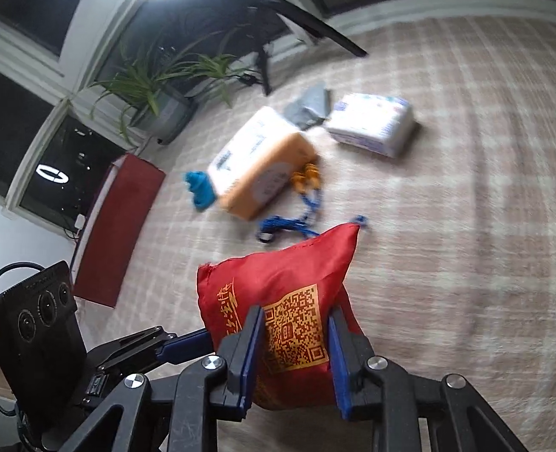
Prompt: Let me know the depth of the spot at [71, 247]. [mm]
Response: Roughly 643 millimetres

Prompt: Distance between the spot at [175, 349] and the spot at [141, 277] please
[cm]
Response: Roughly 31 centimetres

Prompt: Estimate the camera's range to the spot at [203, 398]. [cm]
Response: Roughly 6 centimetres

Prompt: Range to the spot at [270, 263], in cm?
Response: Roughly 14 centimetres

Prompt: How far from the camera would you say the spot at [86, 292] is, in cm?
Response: Roughly 41 centimetres

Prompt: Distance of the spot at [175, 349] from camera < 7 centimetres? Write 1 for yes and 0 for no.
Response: 0

